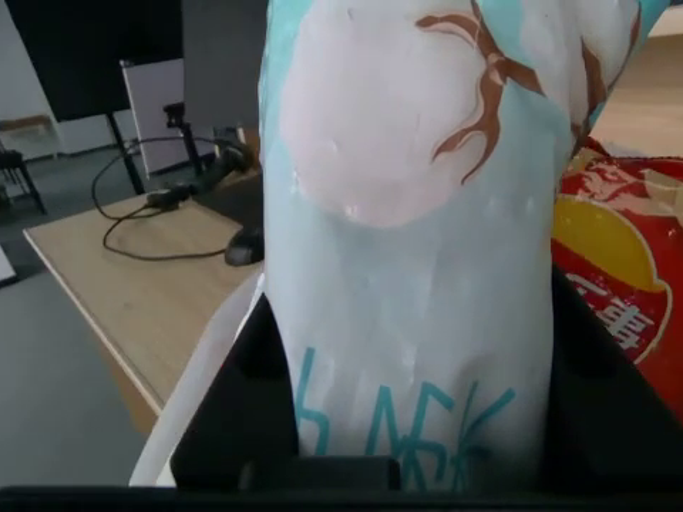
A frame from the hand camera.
Which is nearer to us in this shot, pixel (46, 444) or pixel (160, 147)? pixel (160, 147)
Find the distance between pixel (46, 444) and pixel (160, 147). [metres] Leave out the unit. 1.22
Depth ordering question: pixel (26, 431) in front of pixel (650, 56) relative to the camera? no
